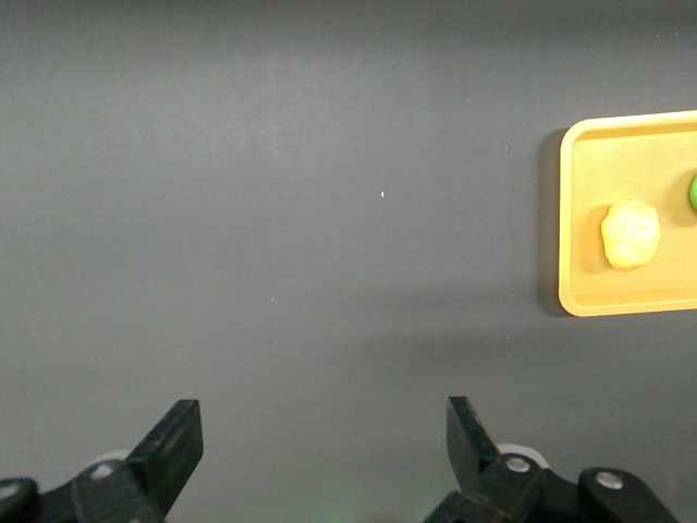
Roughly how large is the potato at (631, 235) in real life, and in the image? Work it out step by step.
Real size: about 9.1 cm
Endpoints: (631, 201), (631, 269)
Size in pixels = 269 - 201 = 68 px
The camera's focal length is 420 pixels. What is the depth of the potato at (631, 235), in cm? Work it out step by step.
Distance = focal length * real size / size in pixels = 420 * 9.1 / 68 = 56.2 cm
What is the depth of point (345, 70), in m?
0.56
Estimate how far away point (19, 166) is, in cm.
59.3
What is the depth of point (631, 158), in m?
0.57
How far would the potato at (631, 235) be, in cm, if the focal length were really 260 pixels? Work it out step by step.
Distance = focal length * real size / size in pixels = 260 * 9.1 / 68 = 34.8 cm
